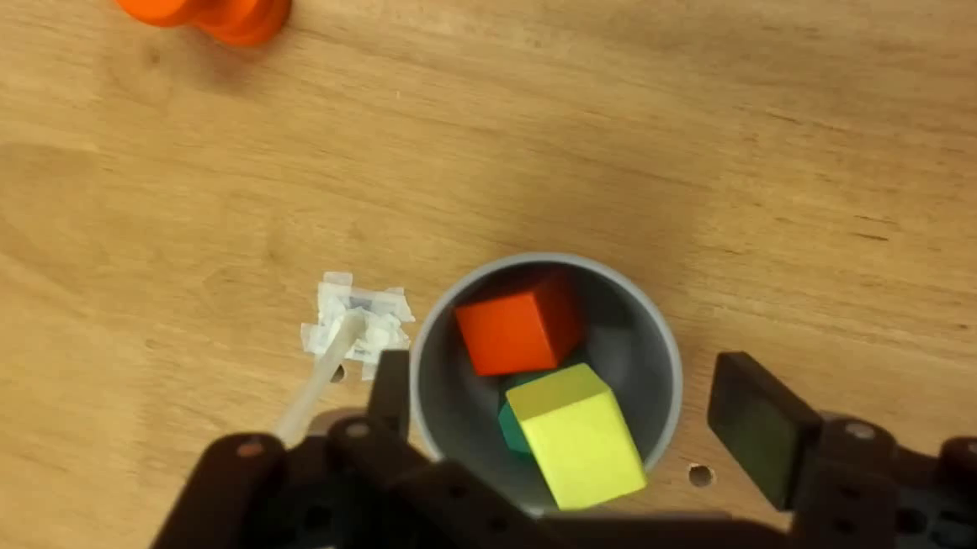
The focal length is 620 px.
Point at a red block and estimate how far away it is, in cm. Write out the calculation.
Position in the image: (508, 339)
Edge pixels: (510, 292), (537, 371)
Span in the image = √((537 - 510)² + (371 - 292)²) = 83 px
Actual span ≈ 3.0 cm
Distance from the camera = focal length × actual span / span in the image = 620 × 3.0 / 83 = 22.4 cm
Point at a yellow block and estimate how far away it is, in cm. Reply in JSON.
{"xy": [585, 451], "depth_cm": 19.1}
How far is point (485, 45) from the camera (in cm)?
23.4
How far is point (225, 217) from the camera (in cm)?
26.3
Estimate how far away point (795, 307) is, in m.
0.235
